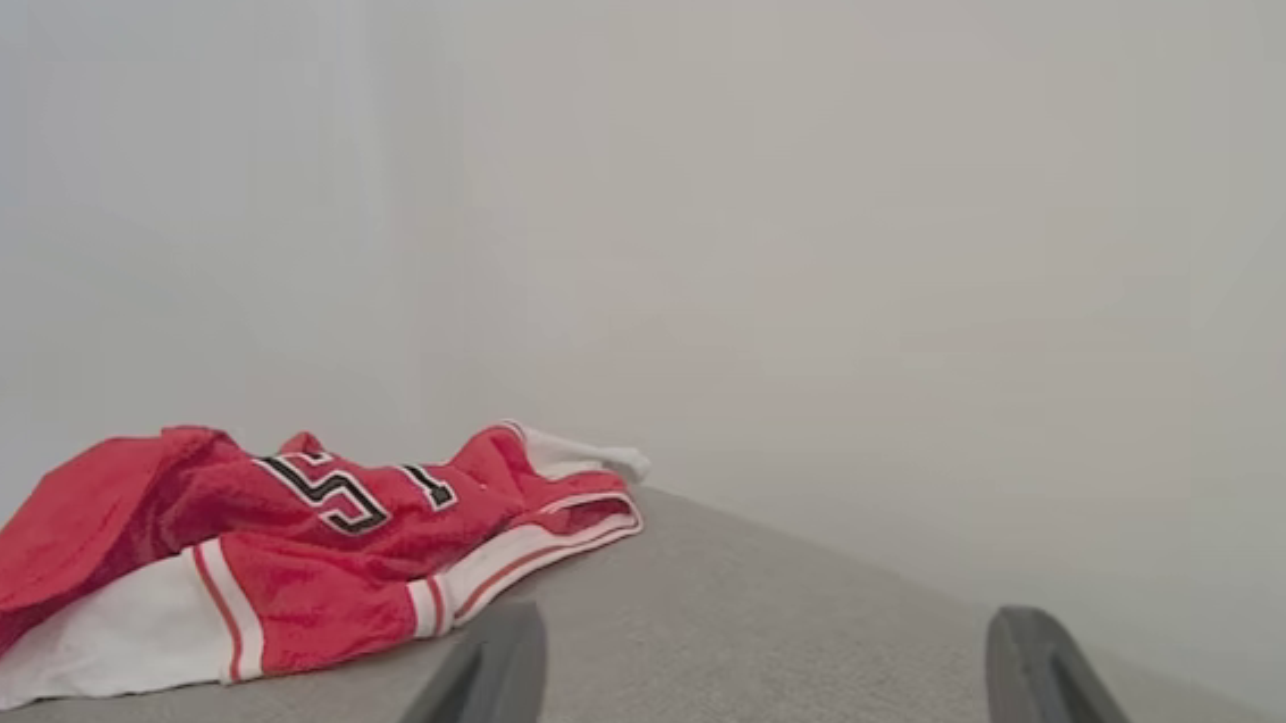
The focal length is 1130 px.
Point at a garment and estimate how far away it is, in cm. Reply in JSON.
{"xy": [194, 560], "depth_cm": 45.7}
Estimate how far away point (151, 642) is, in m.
0.461
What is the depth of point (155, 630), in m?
0.461
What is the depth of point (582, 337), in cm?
89.7
